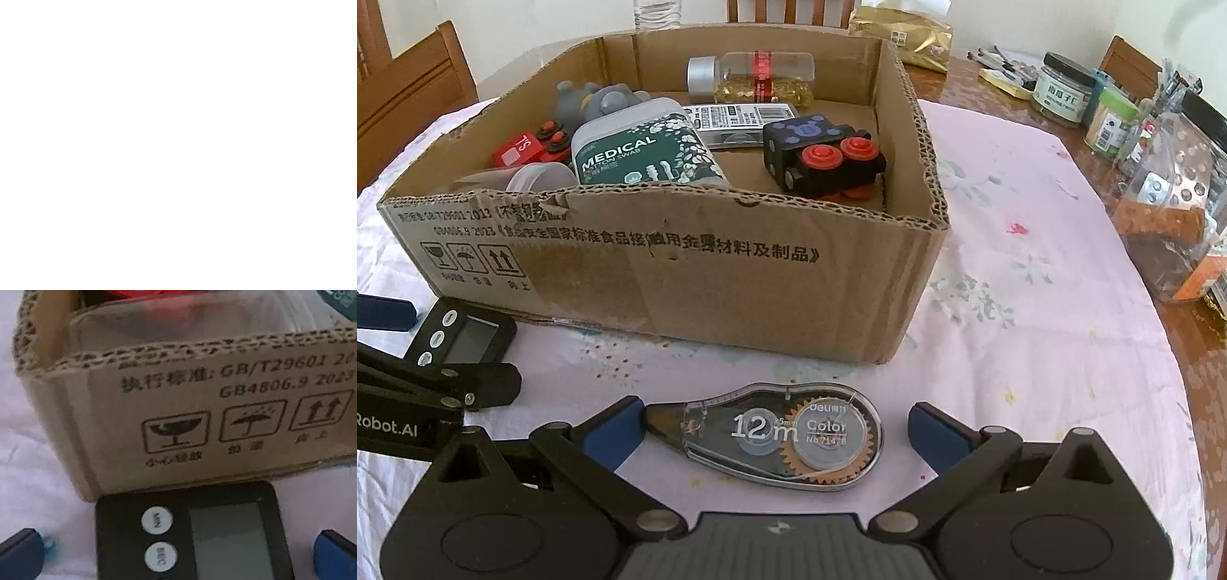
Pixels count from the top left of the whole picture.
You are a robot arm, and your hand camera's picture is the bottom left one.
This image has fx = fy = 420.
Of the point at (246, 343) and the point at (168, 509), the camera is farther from the point at (168, 509).
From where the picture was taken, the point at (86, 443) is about 11.9 centimetres away.
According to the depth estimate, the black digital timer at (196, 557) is 13.8 centimetres from the camera.
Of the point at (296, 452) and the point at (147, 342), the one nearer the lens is the point at (147, 342).
